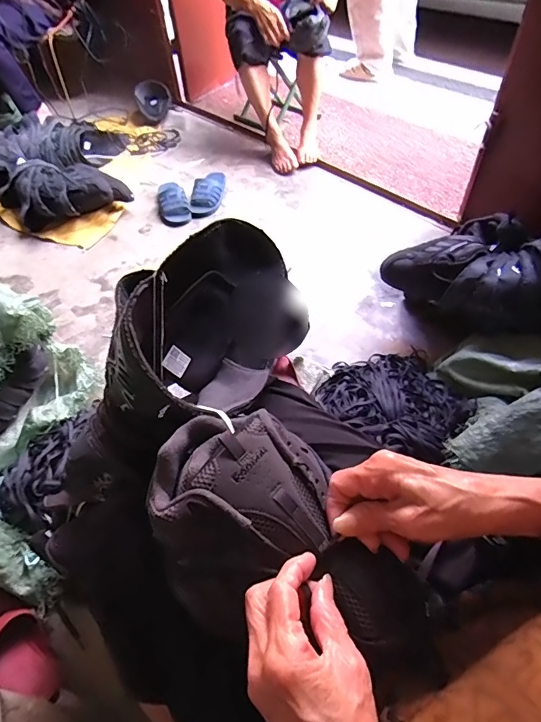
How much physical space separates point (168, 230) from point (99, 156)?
2.016 ft

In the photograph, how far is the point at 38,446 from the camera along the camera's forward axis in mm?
803

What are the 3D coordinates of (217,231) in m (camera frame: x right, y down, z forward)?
(-0.060, -0.146, 0.489)

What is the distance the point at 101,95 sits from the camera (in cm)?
204.5

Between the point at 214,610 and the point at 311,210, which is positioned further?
the point at 311,210

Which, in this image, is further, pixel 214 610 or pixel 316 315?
pixel 316 315

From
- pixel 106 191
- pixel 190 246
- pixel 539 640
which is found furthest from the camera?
pixel 106 191

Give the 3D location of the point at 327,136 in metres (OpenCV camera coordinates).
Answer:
(0.242, -0.962, 1.848)

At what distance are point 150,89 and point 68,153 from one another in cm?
58.2

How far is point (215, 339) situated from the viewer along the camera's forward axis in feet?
1.60

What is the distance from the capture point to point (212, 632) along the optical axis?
0.32 m

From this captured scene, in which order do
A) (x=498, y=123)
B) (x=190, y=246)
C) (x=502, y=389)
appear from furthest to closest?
(x=498, y=123) > (x=502, y=389) > (x=190, y=246)

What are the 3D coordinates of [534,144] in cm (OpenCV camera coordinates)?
(71.6, -58.6, 117.0)

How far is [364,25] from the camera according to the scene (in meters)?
2.00

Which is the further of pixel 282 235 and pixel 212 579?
pixel 282 235

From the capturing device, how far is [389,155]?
1.72m

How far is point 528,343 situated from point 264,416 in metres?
0.71

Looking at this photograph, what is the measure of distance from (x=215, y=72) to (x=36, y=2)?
0.77m

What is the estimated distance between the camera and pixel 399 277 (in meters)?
1.02

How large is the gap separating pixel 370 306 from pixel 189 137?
1238 mm

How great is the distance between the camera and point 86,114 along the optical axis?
2072 mm

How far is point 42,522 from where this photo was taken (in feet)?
2.40

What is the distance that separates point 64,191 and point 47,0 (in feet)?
3.56
